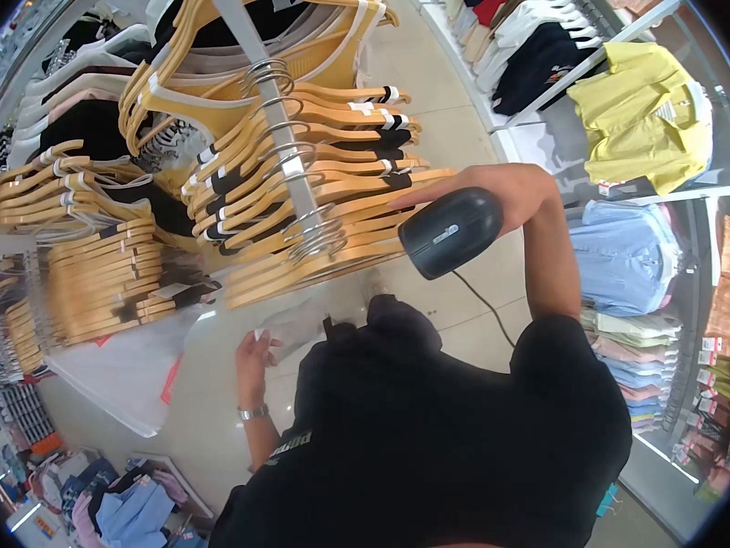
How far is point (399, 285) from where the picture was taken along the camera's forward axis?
4.443 feet

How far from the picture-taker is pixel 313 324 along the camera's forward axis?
0.74 m

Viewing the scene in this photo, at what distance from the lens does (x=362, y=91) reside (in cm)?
34.4

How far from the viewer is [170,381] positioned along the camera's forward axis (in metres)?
0.52

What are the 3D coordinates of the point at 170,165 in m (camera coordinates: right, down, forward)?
(-0.466, -0.263, 0.516)

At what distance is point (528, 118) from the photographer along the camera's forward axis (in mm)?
1090

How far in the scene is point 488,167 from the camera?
25.0 cm

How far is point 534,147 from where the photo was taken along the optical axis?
3.769ft

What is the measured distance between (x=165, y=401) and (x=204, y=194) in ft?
1.65

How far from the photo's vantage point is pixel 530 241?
322 millimetres

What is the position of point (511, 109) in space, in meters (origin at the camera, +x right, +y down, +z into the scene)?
(0.717, -0.793, 1.050)

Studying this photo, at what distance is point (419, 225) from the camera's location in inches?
10.24

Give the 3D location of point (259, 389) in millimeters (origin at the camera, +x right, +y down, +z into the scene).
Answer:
(-187, 206, 443)

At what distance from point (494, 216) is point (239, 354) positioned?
1.530 ft
